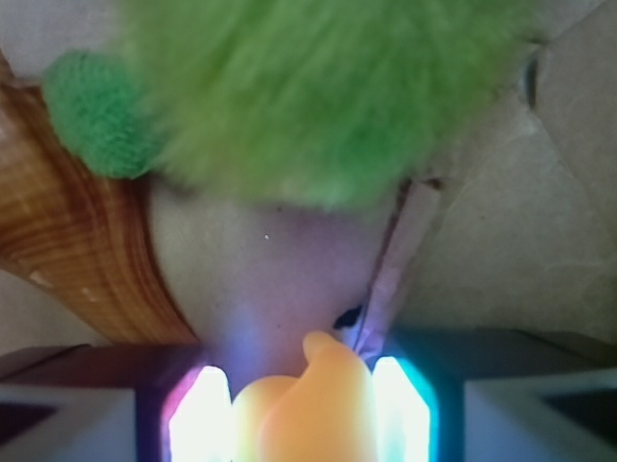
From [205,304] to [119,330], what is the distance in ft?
0.058

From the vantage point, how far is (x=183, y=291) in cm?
6.4

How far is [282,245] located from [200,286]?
0.056 ft

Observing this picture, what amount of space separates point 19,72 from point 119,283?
0.147 ft

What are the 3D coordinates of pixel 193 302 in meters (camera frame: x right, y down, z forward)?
(-0.022, 0.013, 0.064)

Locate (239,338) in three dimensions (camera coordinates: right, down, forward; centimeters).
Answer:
(-1.3, 2.0, 6.5)

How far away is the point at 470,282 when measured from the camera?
0.204 feet

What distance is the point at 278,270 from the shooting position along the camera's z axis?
0.207 feet

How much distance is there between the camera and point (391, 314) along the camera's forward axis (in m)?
0.063

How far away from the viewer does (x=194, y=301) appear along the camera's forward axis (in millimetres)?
64

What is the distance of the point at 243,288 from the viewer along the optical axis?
0.208ft

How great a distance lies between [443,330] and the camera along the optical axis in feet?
0.205

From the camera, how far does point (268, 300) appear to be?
0.064 m

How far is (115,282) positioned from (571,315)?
0.084 m

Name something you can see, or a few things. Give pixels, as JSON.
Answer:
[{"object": "yellow duck", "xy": [305, 423]}]
